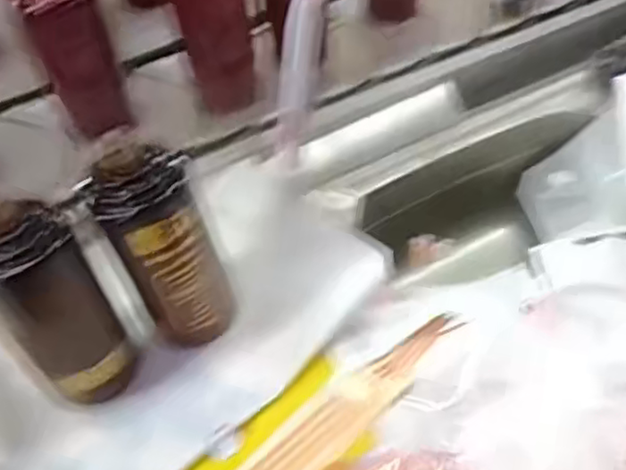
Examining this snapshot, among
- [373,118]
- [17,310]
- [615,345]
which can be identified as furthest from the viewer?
[373,118]

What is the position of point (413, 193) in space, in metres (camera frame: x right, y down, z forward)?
(0.109, -0.044, 0.734)

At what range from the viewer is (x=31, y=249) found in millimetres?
465

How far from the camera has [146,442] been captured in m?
0.535

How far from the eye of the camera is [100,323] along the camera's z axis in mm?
519

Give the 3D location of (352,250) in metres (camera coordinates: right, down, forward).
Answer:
(0.035, 0.014, 0.599)

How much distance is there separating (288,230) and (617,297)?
0.292 meters

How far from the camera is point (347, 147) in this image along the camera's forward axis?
71.3 centimetres

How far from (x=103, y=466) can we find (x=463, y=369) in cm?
28.9

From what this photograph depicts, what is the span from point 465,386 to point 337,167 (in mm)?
282

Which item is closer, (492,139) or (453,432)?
(453,432)

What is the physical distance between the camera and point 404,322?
1.877 ft

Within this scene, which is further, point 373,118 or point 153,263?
point 373,118

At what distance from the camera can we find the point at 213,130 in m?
0.767

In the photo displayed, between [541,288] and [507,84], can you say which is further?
[507,84]

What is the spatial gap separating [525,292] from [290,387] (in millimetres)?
221

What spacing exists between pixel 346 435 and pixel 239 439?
0.081m

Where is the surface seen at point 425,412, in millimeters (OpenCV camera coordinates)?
(85, 134, 504)

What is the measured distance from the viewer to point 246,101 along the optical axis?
798mm

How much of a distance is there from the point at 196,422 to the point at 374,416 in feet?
0.447

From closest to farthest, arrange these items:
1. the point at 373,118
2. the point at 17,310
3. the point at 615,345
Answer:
1. the point at 17,310
2. the point at 615,345
3. the point at 373,118

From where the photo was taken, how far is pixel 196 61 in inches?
29.48

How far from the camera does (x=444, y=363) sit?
21.04 inches
